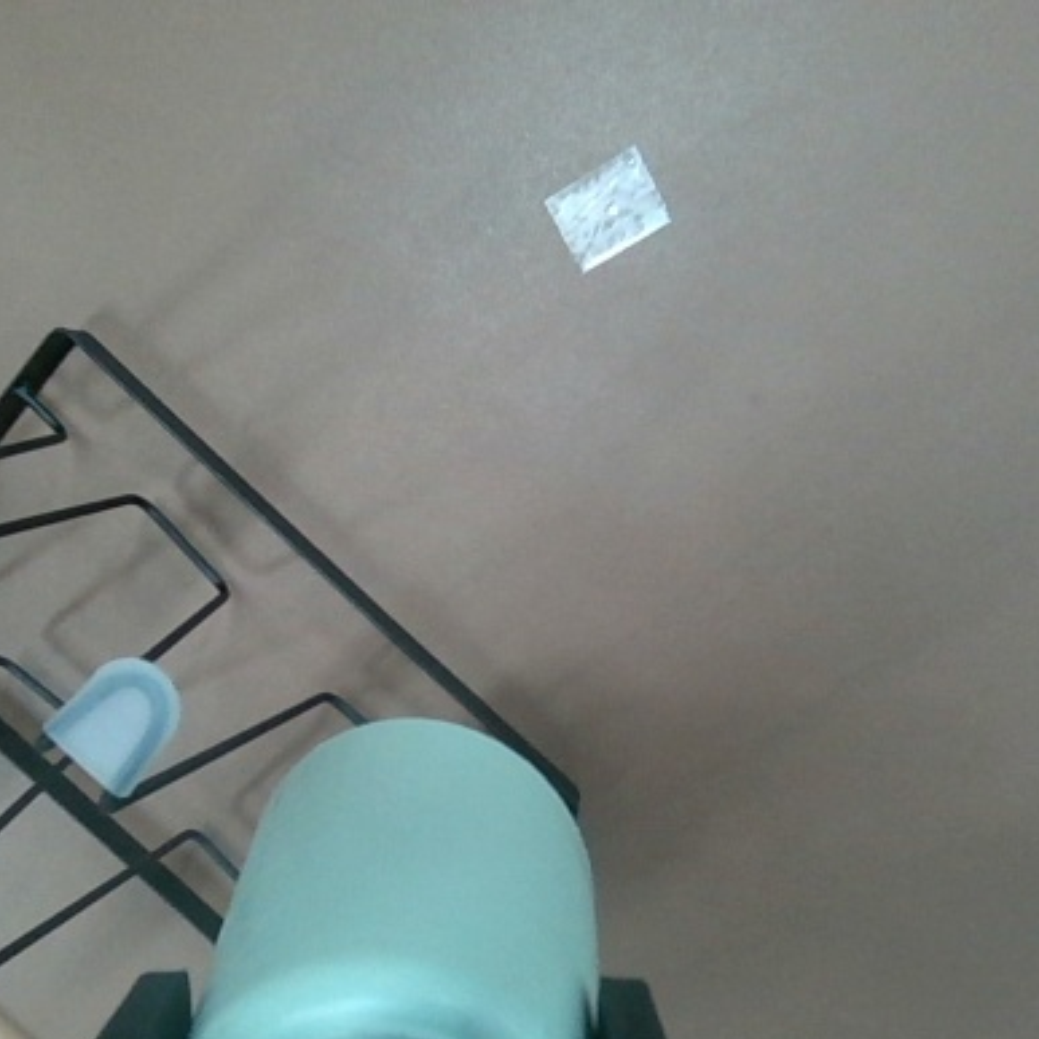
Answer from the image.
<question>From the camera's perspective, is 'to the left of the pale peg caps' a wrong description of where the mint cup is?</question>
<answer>yes</answer>
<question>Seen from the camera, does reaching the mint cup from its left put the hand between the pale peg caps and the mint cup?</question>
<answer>yes</answer>
